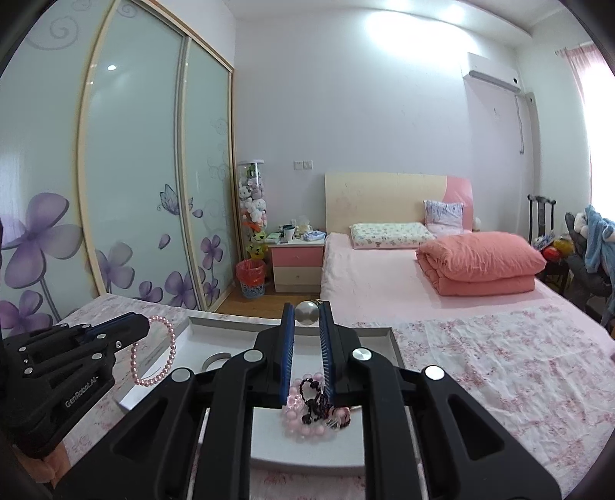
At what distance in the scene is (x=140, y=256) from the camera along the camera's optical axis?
1043mm

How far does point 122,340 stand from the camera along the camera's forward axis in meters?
0.11

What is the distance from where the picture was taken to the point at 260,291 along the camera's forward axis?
2020 mm

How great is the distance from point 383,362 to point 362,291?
1.11 meters

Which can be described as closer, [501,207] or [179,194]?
[179,194]

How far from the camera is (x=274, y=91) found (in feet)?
6.31

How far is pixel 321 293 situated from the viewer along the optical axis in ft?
4.00

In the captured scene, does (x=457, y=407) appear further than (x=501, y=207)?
No

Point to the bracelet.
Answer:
[162,354]

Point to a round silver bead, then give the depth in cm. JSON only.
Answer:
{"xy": [306, 312], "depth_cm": 12.3}

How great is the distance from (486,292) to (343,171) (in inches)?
62.62

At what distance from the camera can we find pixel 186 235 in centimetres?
146.6

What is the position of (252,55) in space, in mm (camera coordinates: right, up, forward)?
(-572, 2020, 1812)

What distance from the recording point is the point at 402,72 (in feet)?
5.62

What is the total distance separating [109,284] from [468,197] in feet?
9.19

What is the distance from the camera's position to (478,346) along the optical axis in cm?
27.6

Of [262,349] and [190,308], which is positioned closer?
[262,349]

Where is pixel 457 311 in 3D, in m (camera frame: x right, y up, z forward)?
(0.666, -0.273, 0.876)

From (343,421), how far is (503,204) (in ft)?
9.33
